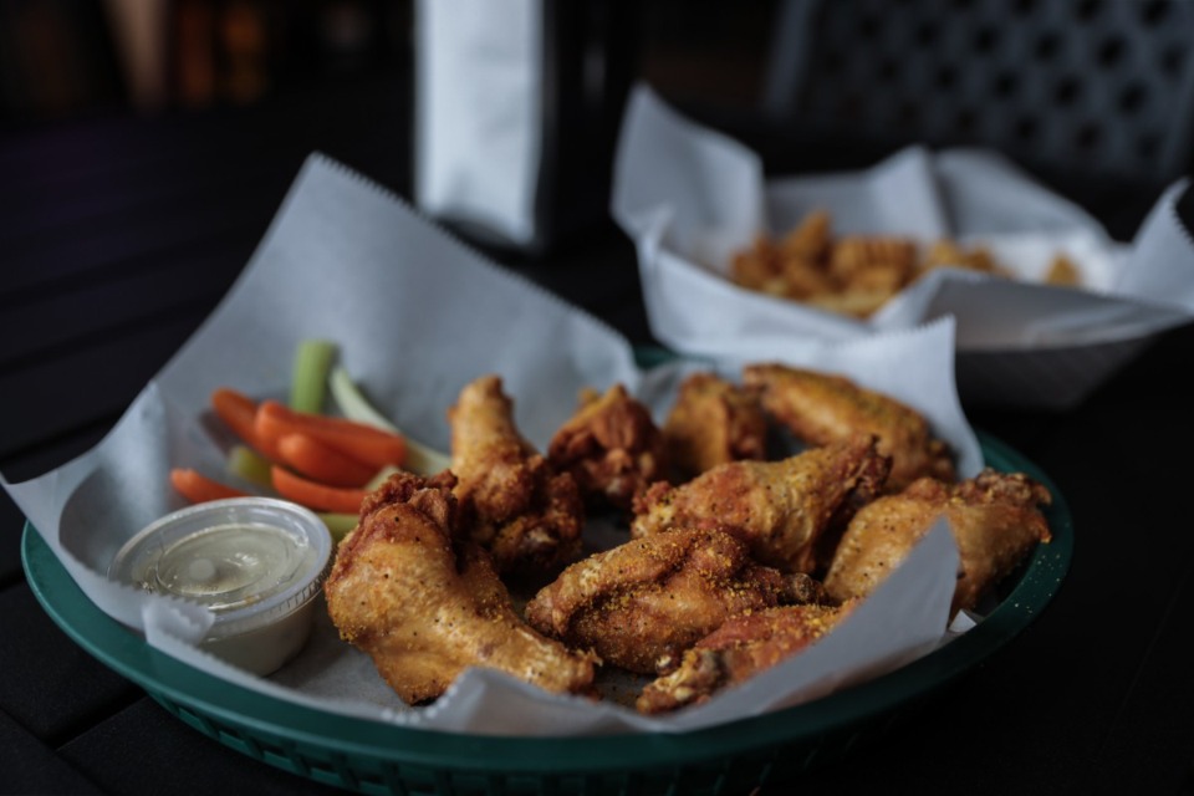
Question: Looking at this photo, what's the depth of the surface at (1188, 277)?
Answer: Measured from the camera, the surface at (1188, 277) is 62.4 cm away.

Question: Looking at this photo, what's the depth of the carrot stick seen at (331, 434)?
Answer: Measured from the camera, the carrot stick seen at (331, 434) is 55.9 cm away.

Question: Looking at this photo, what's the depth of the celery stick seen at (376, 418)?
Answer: Measured from the camera, the celery stick seen at (376, 418) is 58.3 cm away.

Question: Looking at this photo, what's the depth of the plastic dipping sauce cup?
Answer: Measured from the camera, the plastic dipping sauce cup is 48.4 cm away.

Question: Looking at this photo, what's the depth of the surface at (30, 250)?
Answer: Measured from the camera, the surface at (30, 250) is 75.3 cm away.

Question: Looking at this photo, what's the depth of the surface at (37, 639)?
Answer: Measured from the camera, the surface at (37, 639) is 47.9 cm away.

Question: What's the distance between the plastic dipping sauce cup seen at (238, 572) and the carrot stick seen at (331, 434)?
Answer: The distance from the plastic dipping sauce cup seen at (238, 572) to the carrot stick seen at (331, 434) is 8.7 cm.

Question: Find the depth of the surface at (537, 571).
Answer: The depth of the surface at (537, 571) is 50.9 cm.

